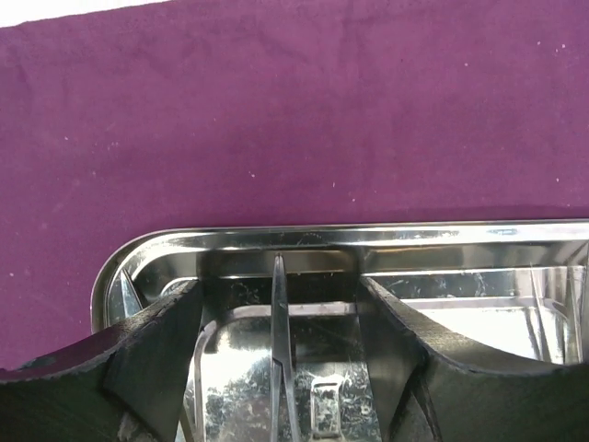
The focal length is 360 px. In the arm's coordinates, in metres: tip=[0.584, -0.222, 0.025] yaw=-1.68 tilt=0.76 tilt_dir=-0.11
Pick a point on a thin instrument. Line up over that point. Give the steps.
Thin instrument: at (279, 354)
Spot straight below the gripper: (280, 282)
Error right in the image ≈ -0.001 m
Error up in the image ≈ -0.031 m
Image right, in the arm's axes = (cos(yaw), sin(yaw)) = (cos(-1.68), sin(-1.68)) = (-0.109, -0.994)
Image up, in the arm's axes = (-sin(yaw), cos(yaw)) = (0.994, -0.109)
Move = error right × image right + error up × image up = -0.001 × (-0.109, -0.994) + (-0.031) × (0.994, -0.109) = (-0.031, 0.004) m
New position = tip + move = (0.584, -0.222) + (-0.031, 0.004) = (0.553, -0.218) m
Distance to move = √((-0.031)² + 0.004²) = 0.031 m
Lined up before moving (within 0.02 m)? 0.031 ≥ 0.02, so no
